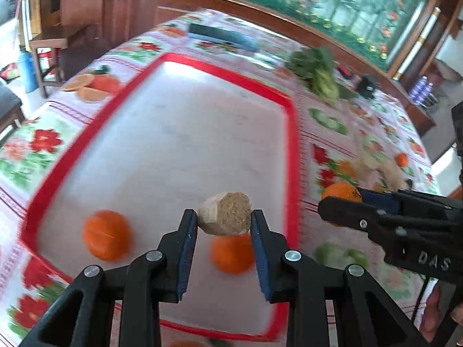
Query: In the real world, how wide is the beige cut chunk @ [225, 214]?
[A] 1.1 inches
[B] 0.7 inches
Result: A
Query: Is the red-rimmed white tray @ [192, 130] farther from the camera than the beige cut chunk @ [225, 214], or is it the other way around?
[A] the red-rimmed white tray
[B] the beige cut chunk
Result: A
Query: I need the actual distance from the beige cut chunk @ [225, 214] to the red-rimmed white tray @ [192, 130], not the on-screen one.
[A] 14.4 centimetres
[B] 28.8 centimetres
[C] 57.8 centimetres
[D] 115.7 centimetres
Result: A
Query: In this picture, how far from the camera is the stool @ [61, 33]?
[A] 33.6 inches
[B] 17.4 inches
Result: A
